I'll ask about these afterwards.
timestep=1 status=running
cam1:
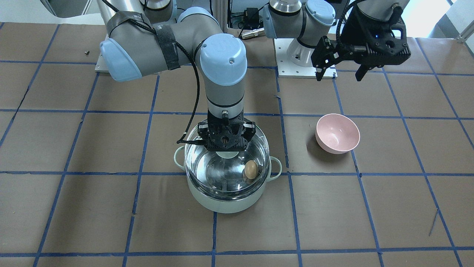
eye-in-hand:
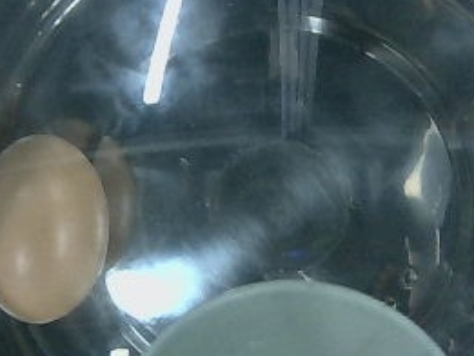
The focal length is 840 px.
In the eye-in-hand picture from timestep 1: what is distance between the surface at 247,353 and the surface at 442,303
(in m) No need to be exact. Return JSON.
{"result_m": 0.16}
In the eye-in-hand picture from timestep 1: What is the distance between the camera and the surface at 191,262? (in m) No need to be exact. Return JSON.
{"result_m": 0.30}
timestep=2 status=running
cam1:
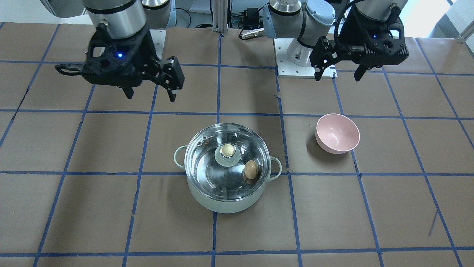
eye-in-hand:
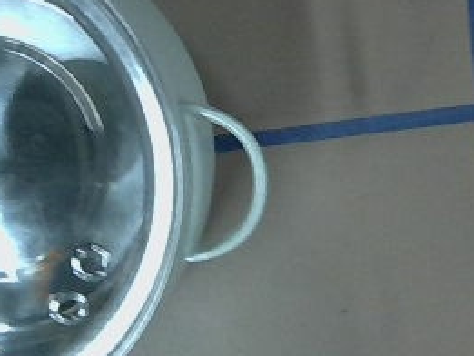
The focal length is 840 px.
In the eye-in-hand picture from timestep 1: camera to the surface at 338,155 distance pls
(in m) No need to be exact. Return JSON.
{"result_m": 0.29}
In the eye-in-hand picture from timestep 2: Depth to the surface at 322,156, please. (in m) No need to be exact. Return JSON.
{"result_m": 0.49}
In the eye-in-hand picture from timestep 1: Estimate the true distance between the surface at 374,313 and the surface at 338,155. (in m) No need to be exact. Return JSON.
{"result_m": 0.13}
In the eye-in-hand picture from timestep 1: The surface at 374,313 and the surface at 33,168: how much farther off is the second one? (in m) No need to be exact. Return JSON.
{"result_m": 0.09}
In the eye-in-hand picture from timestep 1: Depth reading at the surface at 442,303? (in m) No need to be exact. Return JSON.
{"result_m": 0.29}
